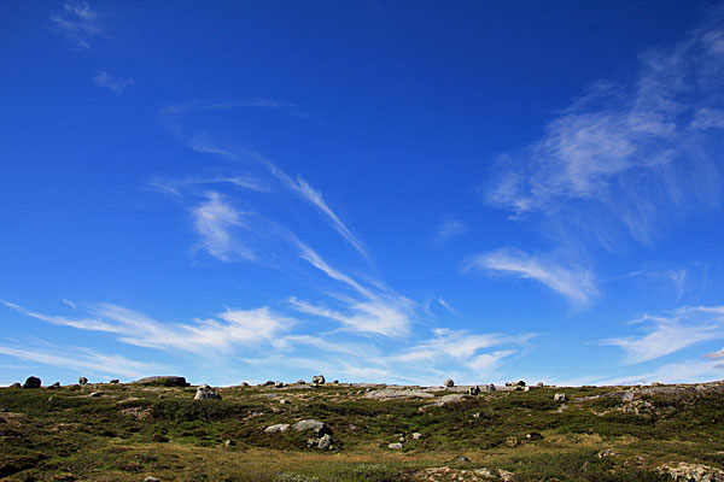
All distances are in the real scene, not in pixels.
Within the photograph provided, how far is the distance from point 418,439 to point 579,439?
19640 millimetres

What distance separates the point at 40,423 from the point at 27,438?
29.4ft

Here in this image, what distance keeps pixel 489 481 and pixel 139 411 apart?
2169 inches

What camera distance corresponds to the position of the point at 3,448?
3494cm

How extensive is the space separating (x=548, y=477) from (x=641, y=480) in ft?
20.9

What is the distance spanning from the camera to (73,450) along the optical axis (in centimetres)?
3884

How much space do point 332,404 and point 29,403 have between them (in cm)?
4949

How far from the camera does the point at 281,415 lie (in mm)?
61469

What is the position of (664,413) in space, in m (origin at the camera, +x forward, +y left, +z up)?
(52.03, -40.34, -23.11)

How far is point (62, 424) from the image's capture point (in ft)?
159

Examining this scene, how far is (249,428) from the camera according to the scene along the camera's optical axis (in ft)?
182

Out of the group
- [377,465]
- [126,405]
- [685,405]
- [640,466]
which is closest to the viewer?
[640,466]

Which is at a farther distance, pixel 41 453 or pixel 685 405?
pixel 685 405

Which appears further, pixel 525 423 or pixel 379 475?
pixel 525 423

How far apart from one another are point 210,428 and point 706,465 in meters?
56.3

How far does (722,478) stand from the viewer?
27219 millimetres

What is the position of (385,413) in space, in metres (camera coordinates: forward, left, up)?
(65.62, -3.96, -29.15)

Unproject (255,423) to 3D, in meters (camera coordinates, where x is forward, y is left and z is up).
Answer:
(57.84, 15.84, -27.12)

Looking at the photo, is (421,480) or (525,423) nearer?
(421,480)

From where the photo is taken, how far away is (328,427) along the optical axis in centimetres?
5525

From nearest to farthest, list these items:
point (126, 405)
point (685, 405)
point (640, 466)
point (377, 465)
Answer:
1. point (640, 466)
2. point (377, 465)
3. point (685, 405)
4. point (126, 405)

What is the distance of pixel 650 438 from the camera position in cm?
4403

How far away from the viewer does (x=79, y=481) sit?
1189 inches
